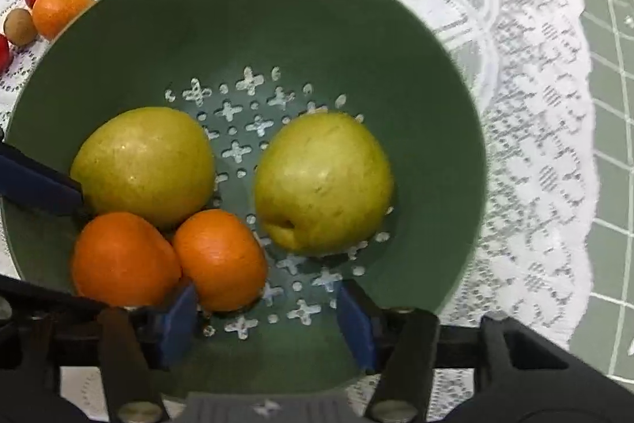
The real-world width of the yellow-green fruit at pixel column 147, row 163 is close to 6 cm.
Of the green bowl at pixel column 275, row 38 and the yellow-green fruit at pixel column 147, row 163, the one with the larger depth is the green bowl.
The small brown fruit at pixel column 19, row 30 appears at a camera distance of 26 cm.
